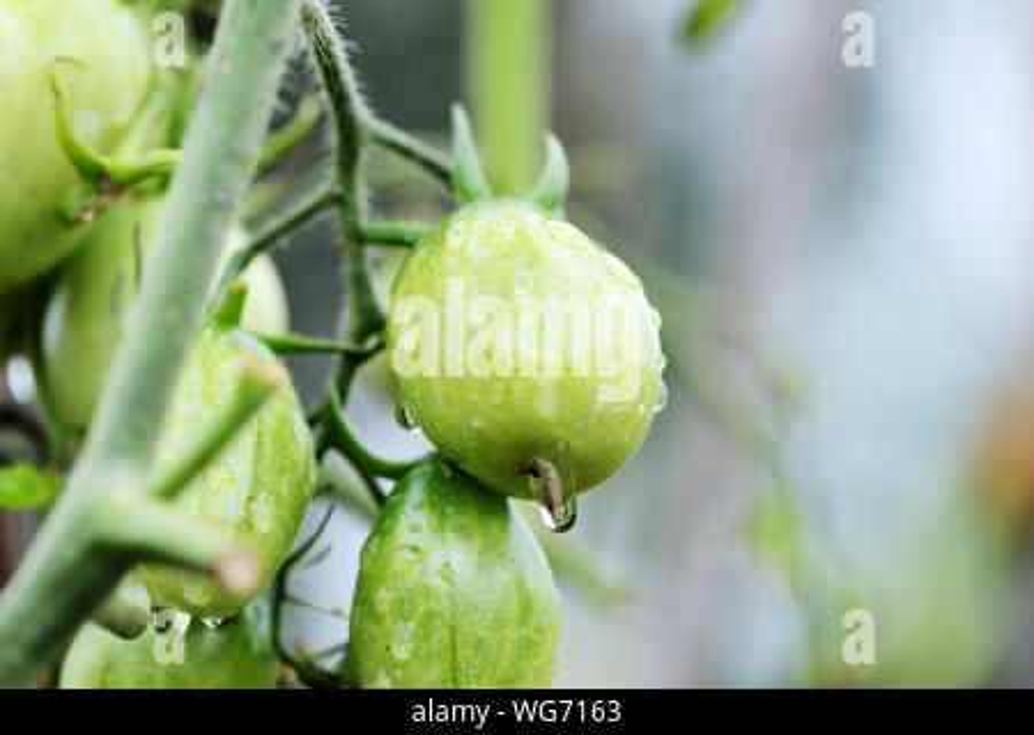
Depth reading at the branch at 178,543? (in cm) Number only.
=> 23.1
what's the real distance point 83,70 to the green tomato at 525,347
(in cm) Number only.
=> 10.8
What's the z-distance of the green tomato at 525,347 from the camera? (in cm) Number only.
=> 30.3
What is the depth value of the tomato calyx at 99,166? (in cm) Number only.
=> 35.8
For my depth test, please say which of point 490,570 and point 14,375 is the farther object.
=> point 14,375
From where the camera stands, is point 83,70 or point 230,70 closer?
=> point 230,70
